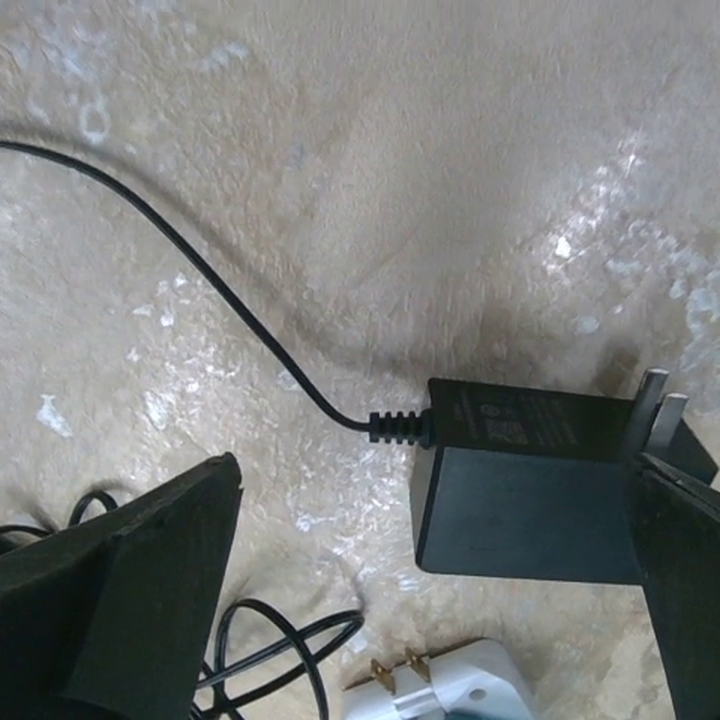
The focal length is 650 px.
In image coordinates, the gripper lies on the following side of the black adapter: left.
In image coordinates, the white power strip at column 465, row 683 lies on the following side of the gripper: right.
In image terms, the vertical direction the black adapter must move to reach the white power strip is down.
